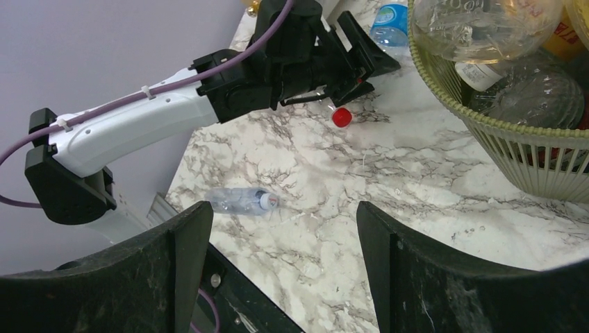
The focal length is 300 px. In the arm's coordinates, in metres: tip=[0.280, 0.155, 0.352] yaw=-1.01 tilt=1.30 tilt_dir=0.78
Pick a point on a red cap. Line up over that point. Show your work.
Red cap: at (342, 116)
Spot straight below the gripper: (441, 248)
Offset right in the image ≈ -0.115 m
Offset up in the image ≈ 0.223 m
Image right, in the arm's axes = (cos(yaw), sin(yaw)) = (cos(-1.01), sin(-1.01)) = (0.532, -0.847)
Image up, in the arm's axes = (-sin(yaw), cos(yaw)) = (0.847, 0.532)
Move = offset right * image right + offset up * image up = -0.115 * (0.532, -0.847) + 0.223 * (0.847, 0.532) = (0.128, 0.216) m
Goal = tip + move = (0.280, 0.155) + (0.128, 0.216) = (0.408, 0.371) m
Distance to move = sqrt(0.128^2 + 0.216^2) = 0.251 m
Lined up already (within 0.02 m)? 0.251 >= 0.02, so no
